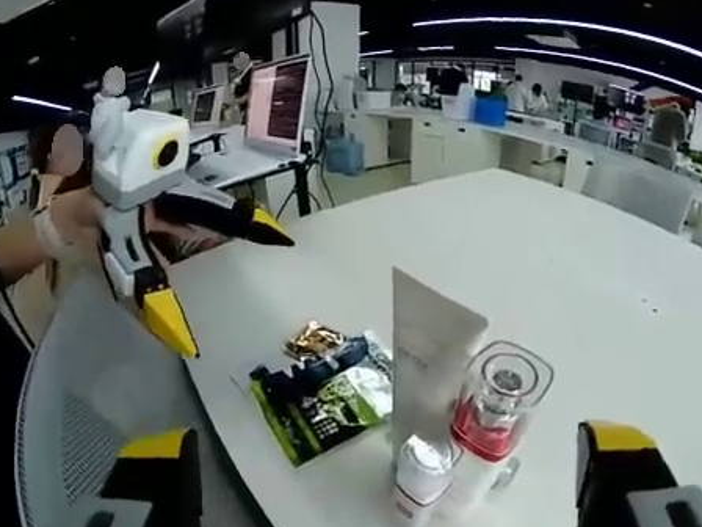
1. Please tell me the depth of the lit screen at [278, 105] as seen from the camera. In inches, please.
around 28.8 inches
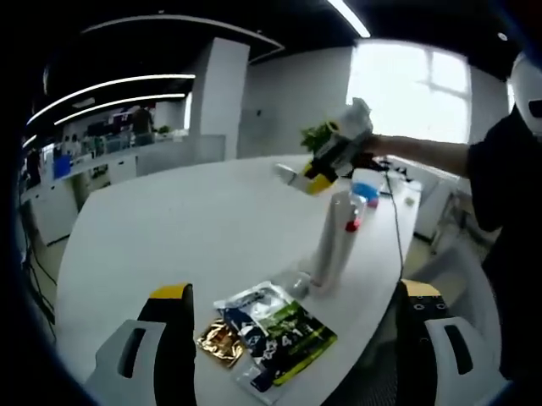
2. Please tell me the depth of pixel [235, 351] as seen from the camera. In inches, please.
around 6.8 inches
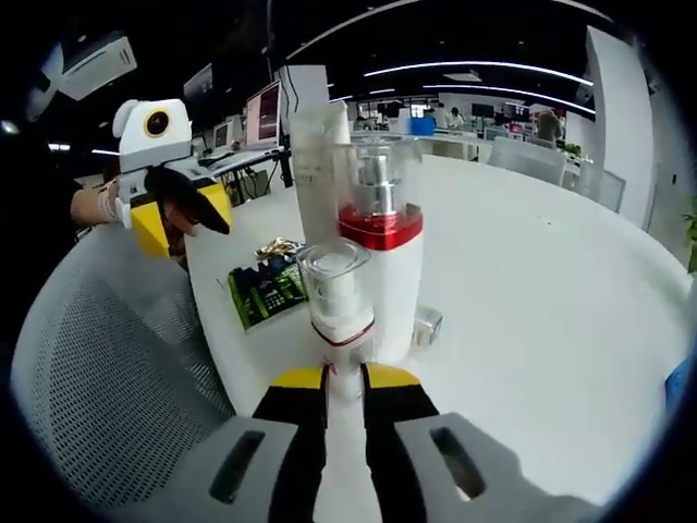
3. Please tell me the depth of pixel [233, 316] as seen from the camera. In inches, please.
around 9.4 inches
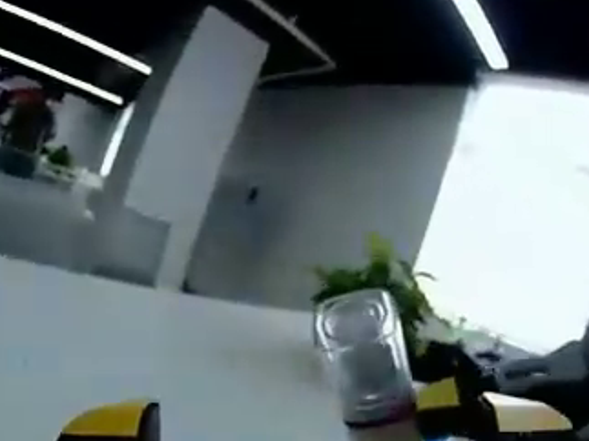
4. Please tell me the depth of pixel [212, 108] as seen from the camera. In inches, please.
around 109.5 inches
